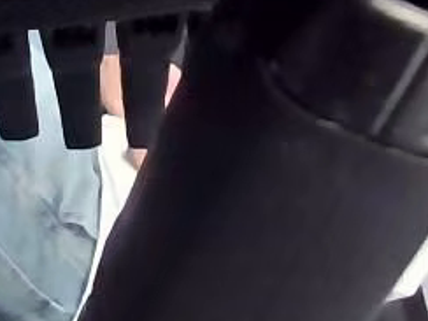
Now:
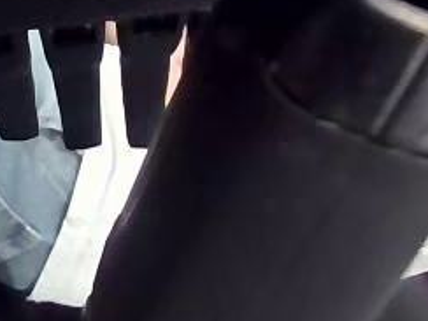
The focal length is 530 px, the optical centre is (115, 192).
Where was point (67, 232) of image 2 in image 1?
hidden
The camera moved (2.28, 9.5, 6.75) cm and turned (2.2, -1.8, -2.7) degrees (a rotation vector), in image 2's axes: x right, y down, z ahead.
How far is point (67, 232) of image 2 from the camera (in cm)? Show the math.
Same point in image 1: hidden, so can't triangulate
Depth ≈ 45.1 cm
